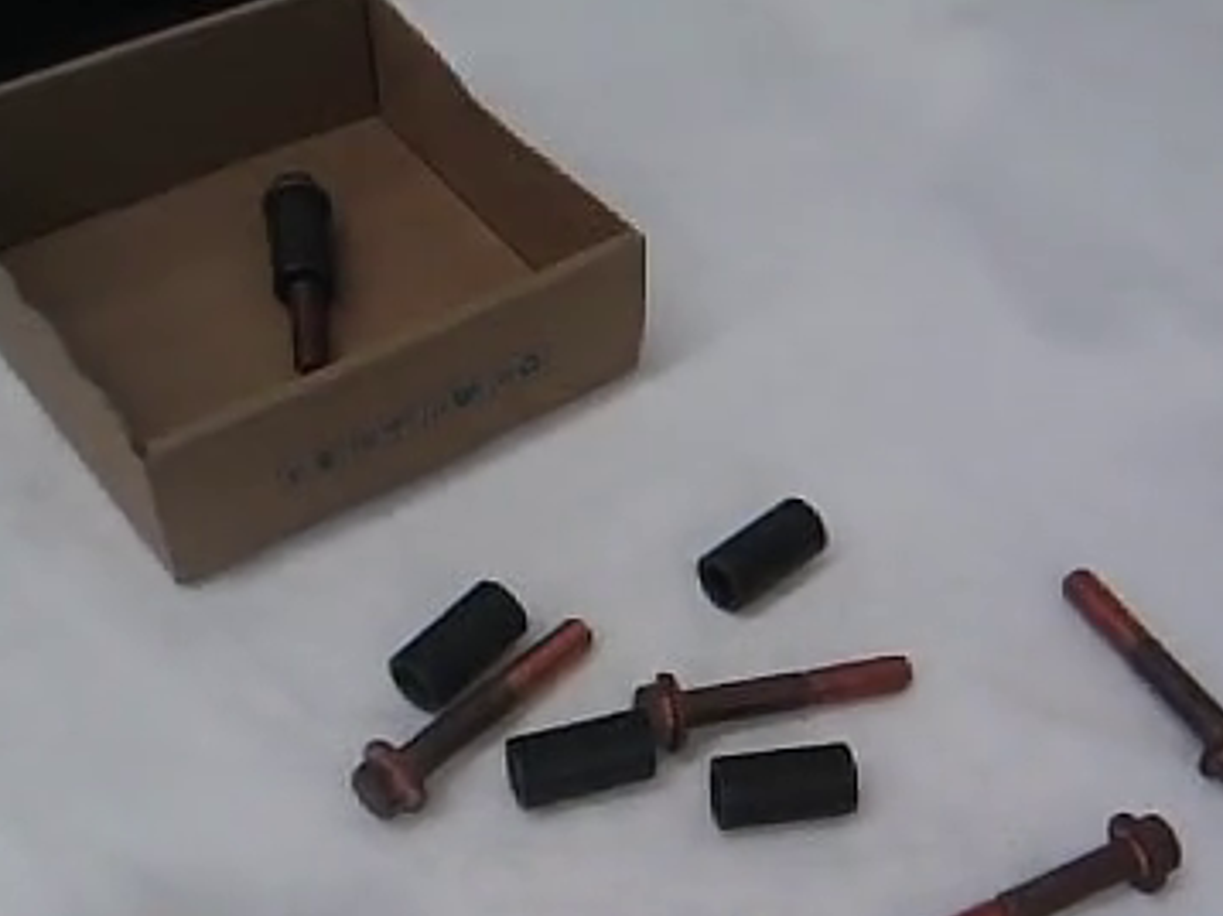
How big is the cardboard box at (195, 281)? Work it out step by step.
Actual span ≈ 15.5 cm
Opposite edges: (15, 366), (513, 134)
Span in pixels = sqrt((513 - 15)^2 + (366 - 134)^2) = 549 px
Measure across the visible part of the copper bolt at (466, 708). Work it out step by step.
Actual span ≈ 6.3 cm
Opposite edges: (364, 805), (543, 637)
Span in pixels = sqrt((543 - 364)^2 + (805 - 637)^2) = 245 px
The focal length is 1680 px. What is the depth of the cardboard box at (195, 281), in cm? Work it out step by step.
Depth = focal length * actual span / span in pixels = 1680 * 15.5 / 549 = 47.4 cm
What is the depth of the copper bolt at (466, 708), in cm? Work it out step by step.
Depth = focal length * actual span / span in pixels = 1680 * 6.3 / 245 = 43.2 cm
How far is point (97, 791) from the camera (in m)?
0.402
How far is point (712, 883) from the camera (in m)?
0.400
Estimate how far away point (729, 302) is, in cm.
52.2
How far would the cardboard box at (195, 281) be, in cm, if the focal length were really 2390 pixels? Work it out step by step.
Depth = focal length * actual span / span in pixels = 2390 * 15.5 / 549 = 67.5 cm
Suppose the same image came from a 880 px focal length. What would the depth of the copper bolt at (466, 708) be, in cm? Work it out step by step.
Depth = focal length * actual span / span in pixels = 880 * 6.3 / 245 = 22.6 cm
